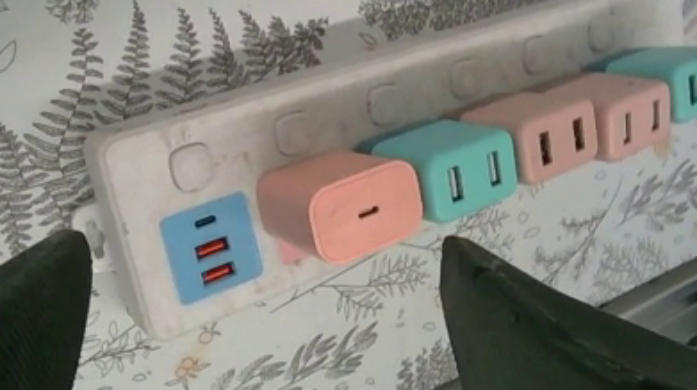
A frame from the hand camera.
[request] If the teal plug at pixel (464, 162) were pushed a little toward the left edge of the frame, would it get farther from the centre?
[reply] no
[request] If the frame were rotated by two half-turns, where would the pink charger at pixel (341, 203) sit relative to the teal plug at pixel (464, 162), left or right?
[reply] left
